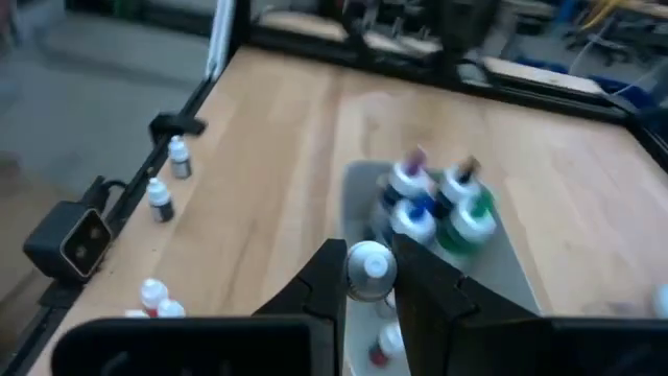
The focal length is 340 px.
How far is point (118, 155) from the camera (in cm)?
129.8
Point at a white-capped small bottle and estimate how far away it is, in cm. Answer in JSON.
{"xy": [161, 204], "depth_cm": 30.3}
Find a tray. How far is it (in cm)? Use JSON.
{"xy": [495, 271], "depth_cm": 28.2}
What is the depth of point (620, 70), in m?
2.91
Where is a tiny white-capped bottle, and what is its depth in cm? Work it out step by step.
Pixel: (153, 292)
Endpoints: (144, 309), (160, 281)
Apparent size = √((160 - 144)² + (309 - 281)²) = 32 px
Real size ≈ 2.1 cm
Distance from the camera = focal length · real size / apparent size = 340 · 2.1 / 32 = 22.3 cm
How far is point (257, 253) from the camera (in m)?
0.32
